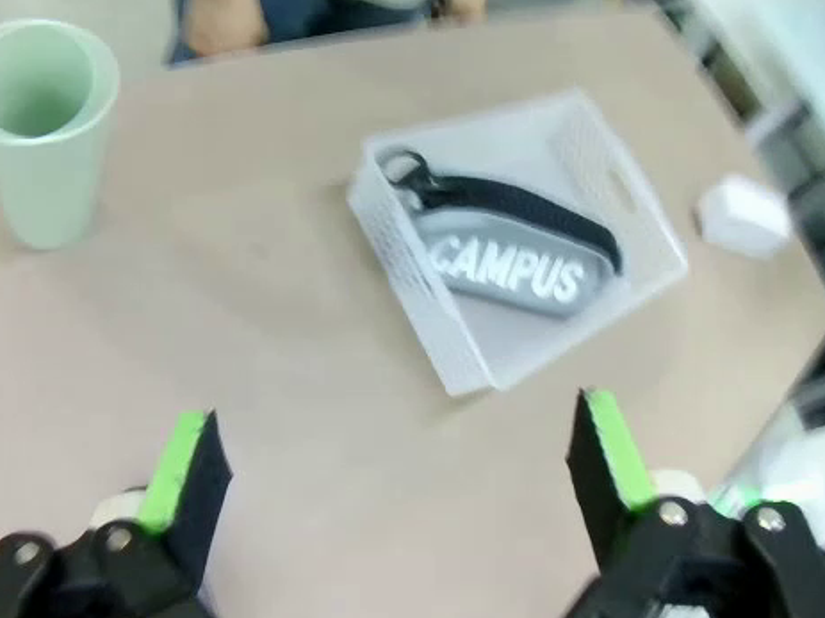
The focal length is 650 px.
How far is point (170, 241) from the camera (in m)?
0.481
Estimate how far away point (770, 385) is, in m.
0.668
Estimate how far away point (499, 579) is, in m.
0.449
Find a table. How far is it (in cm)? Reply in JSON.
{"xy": [221, 319], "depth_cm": 47.0}
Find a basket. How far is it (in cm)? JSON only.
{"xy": [405, 278], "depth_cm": 51.1}
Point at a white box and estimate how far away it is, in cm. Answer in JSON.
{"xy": [747, 214], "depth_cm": 68.6}
